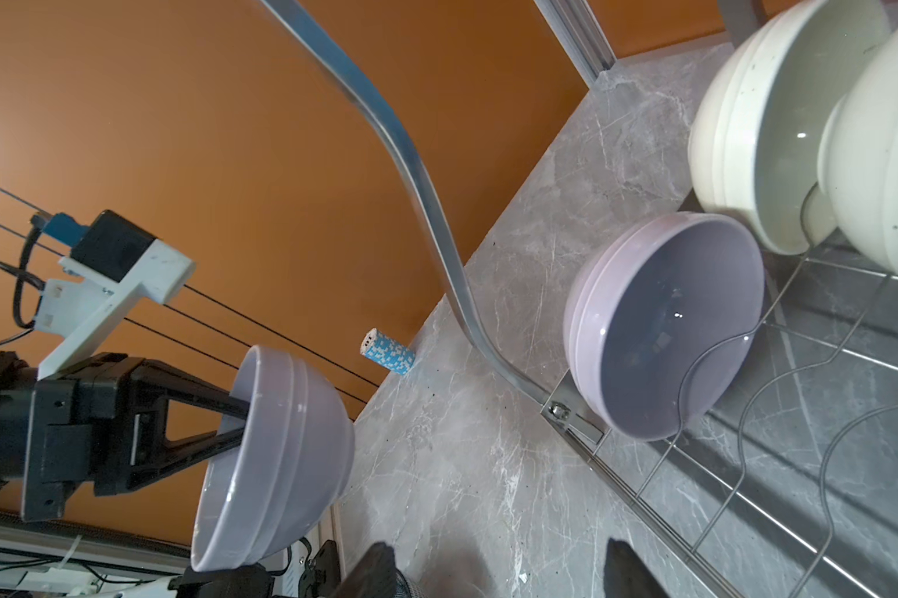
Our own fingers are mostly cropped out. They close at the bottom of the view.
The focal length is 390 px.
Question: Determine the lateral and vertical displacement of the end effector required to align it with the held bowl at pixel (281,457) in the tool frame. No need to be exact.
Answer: It's 11 centimeters to the left and 5 centimeters down in the gripper's frame.

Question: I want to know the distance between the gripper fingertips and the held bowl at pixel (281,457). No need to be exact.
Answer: The held bowl is 15 centimeters away.

